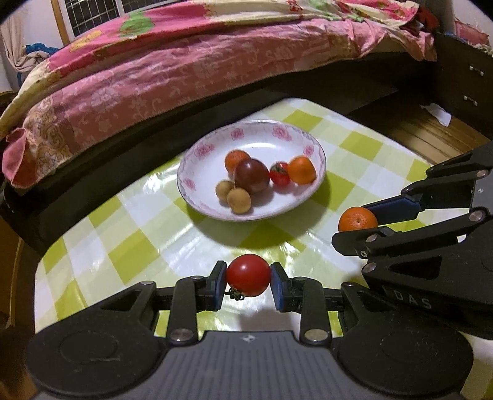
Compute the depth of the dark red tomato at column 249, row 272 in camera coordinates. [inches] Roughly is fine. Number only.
5
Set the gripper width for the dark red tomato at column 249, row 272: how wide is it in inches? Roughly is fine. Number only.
1
